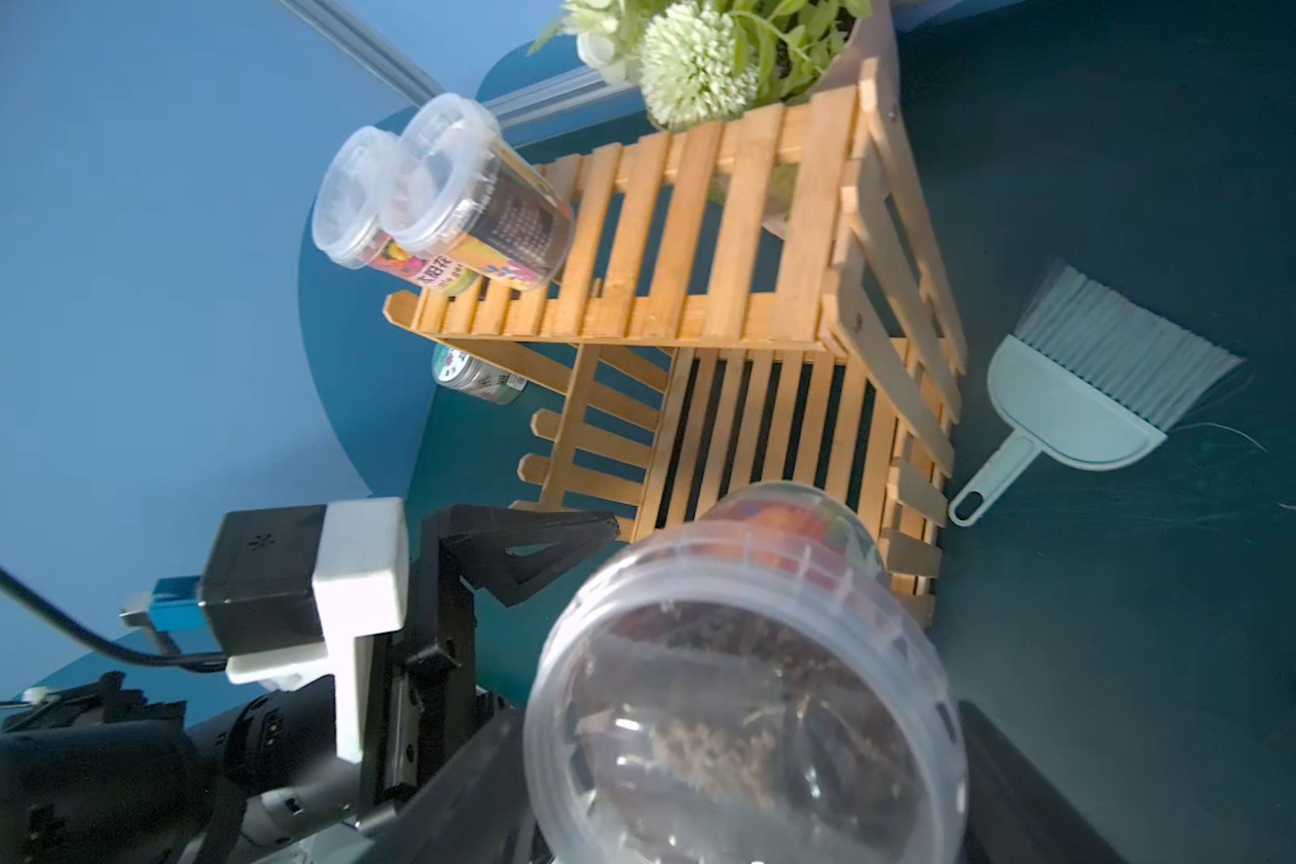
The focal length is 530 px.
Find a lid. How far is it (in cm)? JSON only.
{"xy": [438, 193], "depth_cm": 23.0}
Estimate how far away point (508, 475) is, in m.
0.689
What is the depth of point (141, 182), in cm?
56.3
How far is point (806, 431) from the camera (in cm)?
47.5
